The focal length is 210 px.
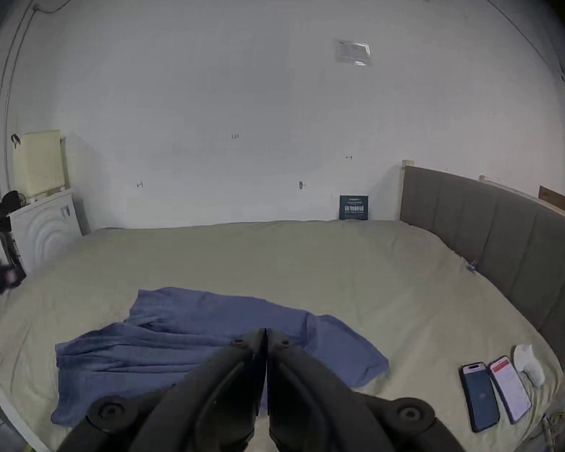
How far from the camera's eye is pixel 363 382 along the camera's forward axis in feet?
0.855

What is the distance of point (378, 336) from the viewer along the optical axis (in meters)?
0.355

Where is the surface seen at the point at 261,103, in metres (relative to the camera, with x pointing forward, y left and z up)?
(0.962, 0.097, 0.647)

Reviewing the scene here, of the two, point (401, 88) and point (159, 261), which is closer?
point (159, 261)

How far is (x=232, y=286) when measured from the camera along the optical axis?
53.3 centimetres

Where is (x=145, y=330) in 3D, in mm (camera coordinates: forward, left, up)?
(315, 271, -206)

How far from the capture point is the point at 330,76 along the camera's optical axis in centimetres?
91.7

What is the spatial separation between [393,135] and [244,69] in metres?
0.892

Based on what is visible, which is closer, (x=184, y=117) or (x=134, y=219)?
(x=184, y=117)

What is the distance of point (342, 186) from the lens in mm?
1123

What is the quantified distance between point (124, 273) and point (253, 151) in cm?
83.5

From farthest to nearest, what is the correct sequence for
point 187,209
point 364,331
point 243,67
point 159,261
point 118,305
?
point 187,209, point 243,67, point 159,261, point 118,305, point 364,331

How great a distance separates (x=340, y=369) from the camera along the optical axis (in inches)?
10.95

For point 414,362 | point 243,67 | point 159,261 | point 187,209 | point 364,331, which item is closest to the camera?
point 414,362

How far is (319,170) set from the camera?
42.96 inches

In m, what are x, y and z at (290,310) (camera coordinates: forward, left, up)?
(0.418, -0.019, -0.179)

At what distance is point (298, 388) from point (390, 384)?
0.336m

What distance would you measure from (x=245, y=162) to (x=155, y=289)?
2.572 feet

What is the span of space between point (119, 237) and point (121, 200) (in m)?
0.328

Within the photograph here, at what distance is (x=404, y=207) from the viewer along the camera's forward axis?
1014 mm

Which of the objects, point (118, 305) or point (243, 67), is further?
point (243, 67)

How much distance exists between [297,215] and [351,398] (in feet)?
3.690

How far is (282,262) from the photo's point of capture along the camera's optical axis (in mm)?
663
